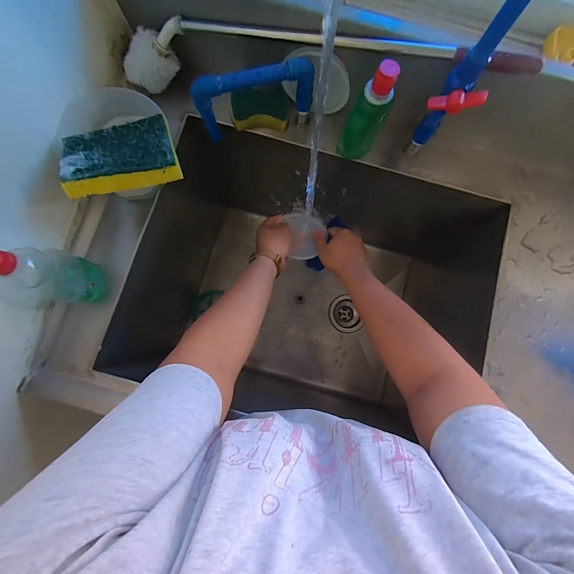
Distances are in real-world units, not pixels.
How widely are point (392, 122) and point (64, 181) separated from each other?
0.53 m

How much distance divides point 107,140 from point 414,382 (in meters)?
0.51

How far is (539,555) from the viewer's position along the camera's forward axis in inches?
6.24

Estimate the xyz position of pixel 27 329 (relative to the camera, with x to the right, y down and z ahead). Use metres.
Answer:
(-0.383, 0.062, 0.418)

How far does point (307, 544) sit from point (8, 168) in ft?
1.67

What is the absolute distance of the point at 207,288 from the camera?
84.4cm

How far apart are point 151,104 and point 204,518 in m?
0.51

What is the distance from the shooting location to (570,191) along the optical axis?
48.6cm

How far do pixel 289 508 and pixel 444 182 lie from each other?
1.727 ft

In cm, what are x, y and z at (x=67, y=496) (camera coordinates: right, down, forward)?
(-11.9, 11.3, 15.4)

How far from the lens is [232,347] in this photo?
13.67 inches

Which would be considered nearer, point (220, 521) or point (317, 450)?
point (220, 521)

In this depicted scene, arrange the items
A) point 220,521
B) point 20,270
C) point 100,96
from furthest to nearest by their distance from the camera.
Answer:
1. point 100,96
2. point 20,270
3. point 220,521

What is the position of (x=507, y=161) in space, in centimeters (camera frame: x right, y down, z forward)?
(39.2, -22.4, 48.8)

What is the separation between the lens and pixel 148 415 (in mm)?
218

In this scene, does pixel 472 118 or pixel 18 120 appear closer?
pixel 18 120

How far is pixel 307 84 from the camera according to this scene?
0.41 meters

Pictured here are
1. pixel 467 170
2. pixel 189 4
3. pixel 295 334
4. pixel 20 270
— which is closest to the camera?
pixel 20 270

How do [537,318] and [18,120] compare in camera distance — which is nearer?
[18,120]

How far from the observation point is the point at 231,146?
761 millimetres

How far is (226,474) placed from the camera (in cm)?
18.2

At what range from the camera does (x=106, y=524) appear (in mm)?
139

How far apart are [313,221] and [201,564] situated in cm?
50.8
